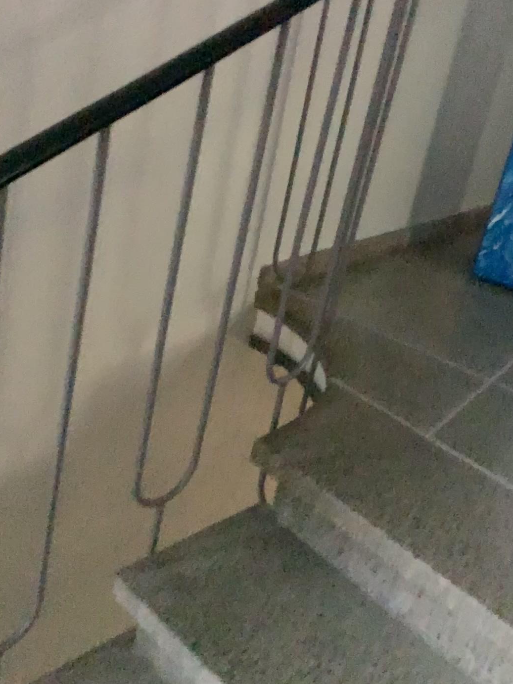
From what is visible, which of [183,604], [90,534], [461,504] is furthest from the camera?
[90,534]

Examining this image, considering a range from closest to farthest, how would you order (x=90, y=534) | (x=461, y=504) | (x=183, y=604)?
1. (x=183, y=604)
2. (x=461, y=504)
3. (x=90, y=534)

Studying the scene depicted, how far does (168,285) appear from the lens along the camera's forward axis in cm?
128

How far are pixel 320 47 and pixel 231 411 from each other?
111cm

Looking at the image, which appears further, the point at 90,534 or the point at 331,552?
the point at 90,534

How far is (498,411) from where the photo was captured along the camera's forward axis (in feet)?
6.09

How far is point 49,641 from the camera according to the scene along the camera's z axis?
2.10 meters

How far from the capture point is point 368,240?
2756mm

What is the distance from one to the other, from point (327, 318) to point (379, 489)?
47 centimetres

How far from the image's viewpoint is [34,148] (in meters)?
1.04

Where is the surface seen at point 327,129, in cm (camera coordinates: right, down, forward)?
(20, -59, 215)

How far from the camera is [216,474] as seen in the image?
2.52 m

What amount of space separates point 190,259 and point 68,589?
0.91m

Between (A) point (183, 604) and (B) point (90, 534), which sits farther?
(B) point (90, 534)

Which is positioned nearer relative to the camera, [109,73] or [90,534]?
[109,73]

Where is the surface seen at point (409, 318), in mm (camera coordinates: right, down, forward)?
(442, -67, 2258)

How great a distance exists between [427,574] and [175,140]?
103 centimetres

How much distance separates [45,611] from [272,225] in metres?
1.16

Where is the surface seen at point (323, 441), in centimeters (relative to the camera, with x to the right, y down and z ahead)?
(14, 20, 159)

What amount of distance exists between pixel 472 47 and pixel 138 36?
5.80 ft

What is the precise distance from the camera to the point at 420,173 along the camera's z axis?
2.84 m

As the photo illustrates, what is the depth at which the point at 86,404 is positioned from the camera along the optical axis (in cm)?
188

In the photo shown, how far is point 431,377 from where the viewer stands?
1.93m
